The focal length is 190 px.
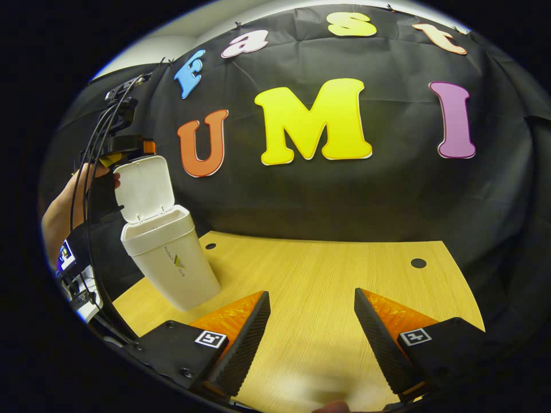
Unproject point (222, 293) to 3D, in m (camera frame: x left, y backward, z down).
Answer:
(0.171, -0.484, 0.290)

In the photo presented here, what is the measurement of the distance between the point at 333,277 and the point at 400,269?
207mm

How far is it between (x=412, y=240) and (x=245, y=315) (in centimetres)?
65.5

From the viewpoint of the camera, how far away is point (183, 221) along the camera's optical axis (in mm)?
397

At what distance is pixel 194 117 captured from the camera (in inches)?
26.66

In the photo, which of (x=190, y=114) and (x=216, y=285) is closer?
(x=216, y=285)

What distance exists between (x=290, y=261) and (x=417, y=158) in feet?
1.812

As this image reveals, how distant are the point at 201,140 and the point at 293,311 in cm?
77.1

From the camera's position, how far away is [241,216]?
0.762 metres

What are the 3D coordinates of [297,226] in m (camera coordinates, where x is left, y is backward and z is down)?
(-0.081, -0.680, 0.086)

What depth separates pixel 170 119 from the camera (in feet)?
2.454

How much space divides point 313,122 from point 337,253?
0.492m

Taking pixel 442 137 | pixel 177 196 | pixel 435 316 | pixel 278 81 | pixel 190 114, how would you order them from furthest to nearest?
pixel 177 196
pixel 190 114
pixel 278 81
pixel 442 137
pixel 435 316

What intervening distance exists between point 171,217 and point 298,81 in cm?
65.6

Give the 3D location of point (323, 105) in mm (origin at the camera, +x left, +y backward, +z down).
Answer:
(-126, -463, -345)

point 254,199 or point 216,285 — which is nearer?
point 216,285

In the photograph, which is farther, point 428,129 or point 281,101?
point 281,101

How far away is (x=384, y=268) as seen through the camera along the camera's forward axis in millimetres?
450

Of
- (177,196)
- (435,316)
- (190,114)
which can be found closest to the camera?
(435,316)

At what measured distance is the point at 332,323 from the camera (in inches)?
12.70

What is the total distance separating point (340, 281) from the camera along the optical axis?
1.494 feet

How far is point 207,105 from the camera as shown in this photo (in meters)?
0.632

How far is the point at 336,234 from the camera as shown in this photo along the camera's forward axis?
63.2 centimetres
